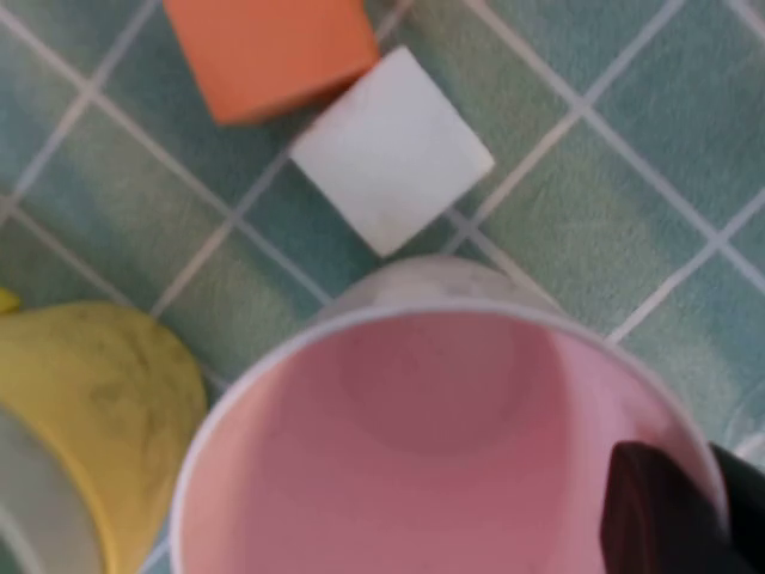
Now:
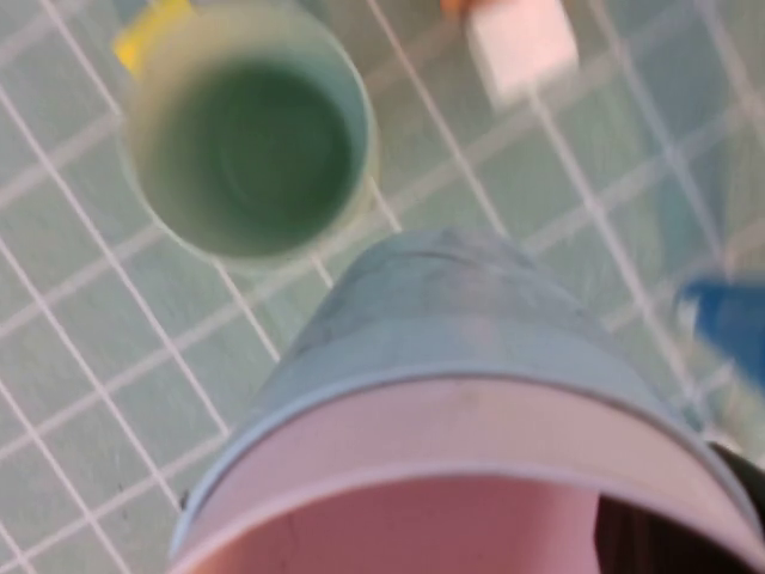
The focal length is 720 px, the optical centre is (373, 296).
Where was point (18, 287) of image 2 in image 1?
out of view
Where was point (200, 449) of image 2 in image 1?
out of view
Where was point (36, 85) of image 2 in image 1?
out of view
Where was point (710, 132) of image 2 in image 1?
[733, 128]
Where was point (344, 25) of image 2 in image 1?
[87, 155]
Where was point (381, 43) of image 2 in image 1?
[152, 163]
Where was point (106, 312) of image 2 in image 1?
out of view
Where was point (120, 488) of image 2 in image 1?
out of view
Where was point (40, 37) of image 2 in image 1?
out of view
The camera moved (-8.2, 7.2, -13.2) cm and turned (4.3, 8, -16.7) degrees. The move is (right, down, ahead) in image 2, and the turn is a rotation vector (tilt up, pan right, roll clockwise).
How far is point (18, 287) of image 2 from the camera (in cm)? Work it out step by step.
Same point in image 1: out of view, so can't triangulate
Depth by eye ~ 34.1 cm
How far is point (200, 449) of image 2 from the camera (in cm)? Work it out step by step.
Same point in image 1: out of view, so can't triangulate
Depth by eye ~ 35.2 cm
